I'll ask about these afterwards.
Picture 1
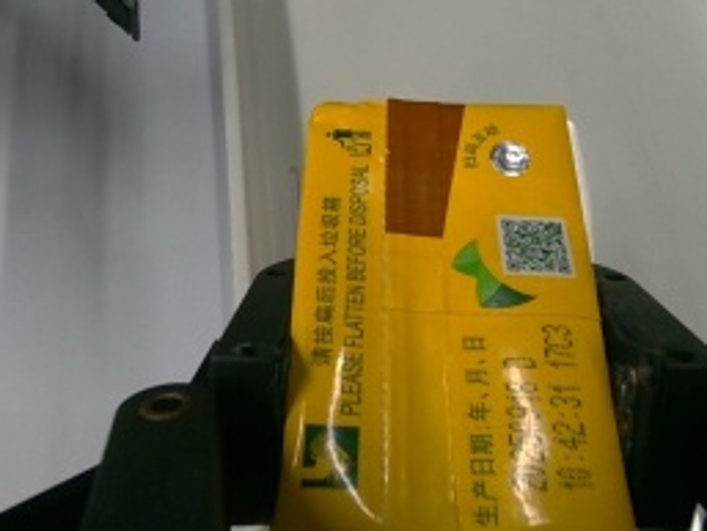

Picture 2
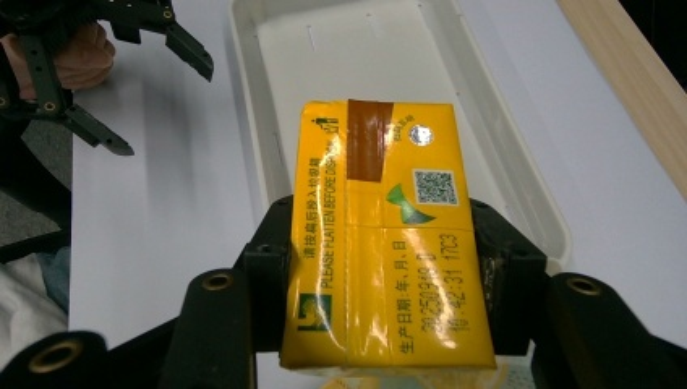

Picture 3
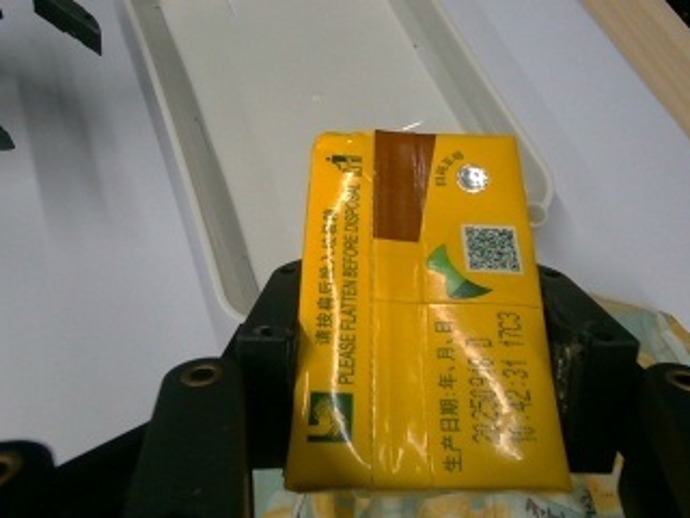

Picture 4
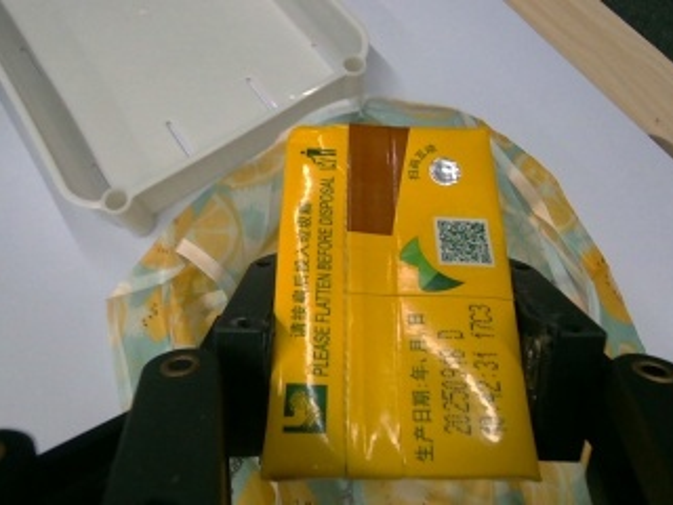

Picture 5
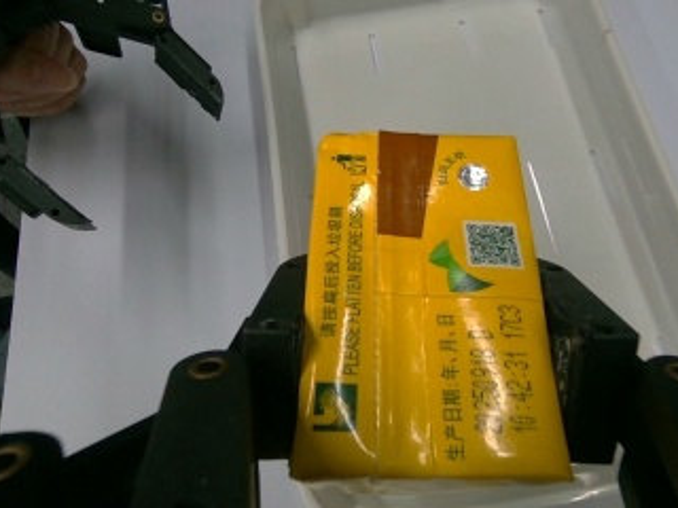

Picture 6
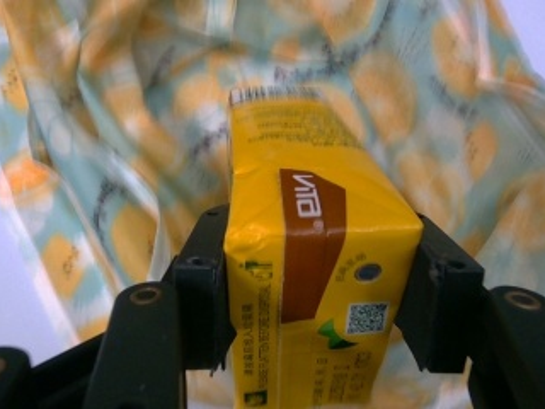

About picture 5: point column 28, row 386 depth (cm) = 26
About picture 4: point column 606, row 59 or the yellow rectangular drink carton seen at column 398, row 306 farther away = point column 606, row 59
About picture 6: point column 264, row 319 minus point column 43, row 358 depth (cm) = -9
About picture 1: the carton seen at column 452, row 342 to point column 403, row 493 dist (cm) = 2
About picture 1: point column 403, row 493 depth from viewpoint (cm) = 7
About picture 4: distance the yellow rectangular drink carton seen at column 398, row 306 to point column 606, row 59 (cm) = 38
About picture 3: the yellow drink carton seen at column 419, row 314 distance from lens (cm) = 8
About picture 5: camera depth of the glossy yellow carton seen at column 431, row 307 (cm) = 8
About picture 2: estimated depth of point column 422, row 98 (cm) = 33
